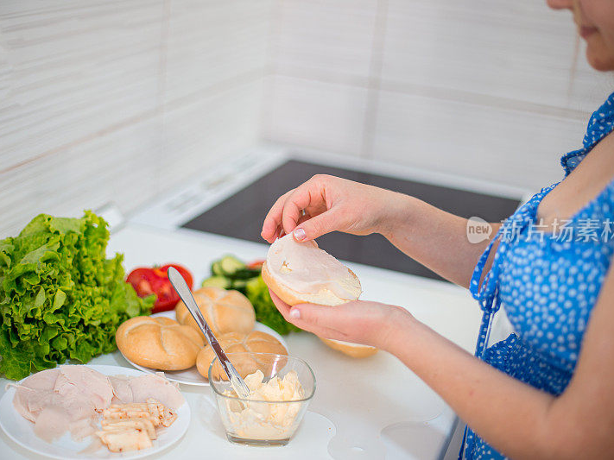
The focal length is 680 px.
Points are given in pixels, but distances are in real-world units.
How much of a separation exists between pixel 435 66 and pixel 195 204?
835 mm

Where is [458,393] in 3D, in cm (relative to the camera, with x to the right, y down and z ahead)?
(16, 18, 73)

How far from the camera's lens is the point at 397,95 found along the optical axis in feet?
6.72

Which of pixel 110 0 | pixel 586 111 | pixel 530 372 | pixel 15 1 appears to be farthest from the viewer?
pixel 586 111

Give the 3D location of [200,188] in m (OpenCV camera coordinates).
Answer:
(-0.28, -0.11, 1.79)

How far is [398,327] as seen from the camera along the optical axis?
787mm

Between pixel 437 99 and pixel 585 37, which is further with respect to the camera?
pixel 437 99

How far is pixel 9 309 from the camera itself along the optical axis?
0.90m

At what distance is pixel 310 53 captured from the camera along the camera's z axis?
6.93ft

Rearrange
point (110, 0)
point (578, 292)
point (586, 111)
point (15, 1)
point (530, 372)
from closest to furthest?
1. point (578, 292)
2. point (530, 372)
3. point (15, 1)
4. point (110, 0)
5. point (586, 111)

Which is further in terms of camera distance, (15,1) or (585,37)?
(15,1)

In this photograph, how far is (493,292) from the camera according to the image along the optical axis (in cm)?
87

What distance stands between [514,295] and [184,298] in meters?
0.44

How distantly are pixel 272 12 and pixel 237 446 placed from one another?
5.08 feet

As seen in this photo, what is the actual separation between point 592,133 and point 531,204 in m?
0.15

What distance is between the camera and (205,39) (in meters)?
1.71

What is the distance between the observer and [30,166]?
118 cm

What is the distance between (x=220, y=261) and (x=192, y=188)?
55cm

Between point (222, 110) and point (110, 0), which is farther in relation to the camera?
point (222, 110)

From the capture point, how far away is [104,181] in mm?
1423

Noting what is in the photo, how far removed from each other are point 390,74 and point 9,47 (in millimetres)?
1230

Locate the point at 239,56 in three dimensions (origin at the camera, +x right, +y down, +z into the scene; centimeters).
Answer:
(-19, -50, 193)

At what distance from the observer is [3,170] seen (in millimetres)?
1107
